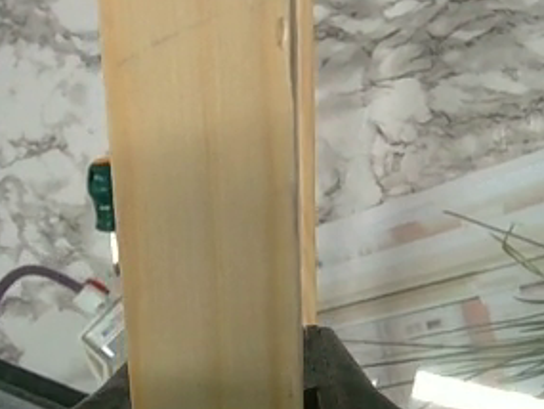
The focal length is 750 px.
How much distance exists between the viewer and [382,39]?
1.552 feet

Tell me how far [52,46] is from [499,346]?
1.643ft

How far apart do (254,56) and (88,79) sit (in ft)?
2.056

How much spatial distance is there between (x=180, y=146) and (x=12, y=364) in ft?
2.477

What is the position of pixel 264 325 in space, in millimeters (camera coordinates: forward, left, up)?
(84, 1, -14)

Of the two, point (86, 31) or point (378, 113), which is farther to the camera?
point (86, 31)

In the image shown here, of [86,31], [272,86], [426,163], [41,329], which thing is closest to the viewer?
[272,86]

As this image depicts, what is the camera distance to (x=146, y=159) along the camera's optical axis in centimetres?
8.2

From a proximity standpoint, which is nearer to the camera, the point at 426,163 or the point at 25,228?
the point at 426,163

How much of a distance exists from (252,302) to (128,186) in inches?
0.74

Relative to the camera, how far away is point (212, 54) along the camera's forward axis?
0.079 metres

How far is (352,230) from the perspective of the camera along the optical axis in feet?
1.582

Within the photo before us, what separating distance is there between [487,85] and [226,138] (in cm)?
37.5

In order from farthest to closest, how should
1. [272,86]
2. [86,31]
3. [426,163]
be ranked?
[86,31] → [426,163] → [272,86]

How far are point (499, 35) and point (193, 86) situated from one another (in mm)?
378

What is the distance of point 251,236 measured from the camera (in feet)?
0.269

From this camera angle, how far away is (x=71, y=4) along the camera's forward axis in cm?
69.3

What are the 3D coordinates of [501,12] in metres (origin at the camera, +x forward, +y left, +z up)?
(0.423, -0.128, 0.107)

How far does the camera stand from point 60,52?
0.705 meters

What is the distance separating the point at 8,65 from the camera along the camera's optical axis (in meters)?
0.764

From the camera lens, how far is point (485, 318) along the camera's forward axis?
0.421 meters

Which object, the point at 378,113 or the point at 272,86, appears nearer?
the point at 272,86

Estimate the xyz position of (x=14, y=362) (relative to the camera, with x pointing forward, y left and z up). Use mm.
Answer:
(766, 266, -163)
